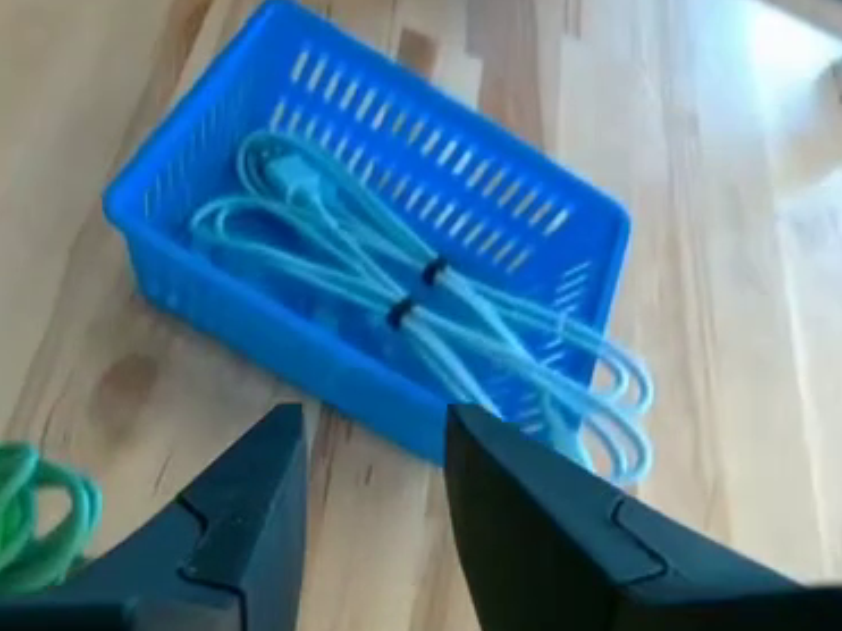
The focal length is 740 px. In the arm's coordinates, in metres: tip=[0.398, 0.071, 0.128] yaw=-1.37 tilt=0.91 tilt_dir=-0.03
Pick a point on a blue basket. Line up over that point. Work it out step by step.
Blue basket: at (357, 237)
Going straight down, the gripper lands at: (218, 583)
Gap right in the picture ≈ 0.037 m
Gap up in the picture ≈ 0.117 m
Picture right, in the arm's axes = (cos(yaw), sin(yaw)) = (cos(-1.37), sin(-1.37)) = (0.199, -0.980)
Picture up, in the arm's axes = (-sin(yaw), cos(yaw)) = (0.980, 0.199)
Move = gap right × picture right + gap up × picture up = 0.037 × (0.199, -0.980) + 0.117 × (0.980, 0.199) = (0.122, -0.013) m
Target = tip + move = (0.398, 0.071) + (0.122, -0.013) = (0.520, 0.058) m
Distance to move = √(0.122² + (-0.013)²) = 0.123 m
Lined up before the move (within 0.02 m)? 0.123 ≥ 0.02, so no
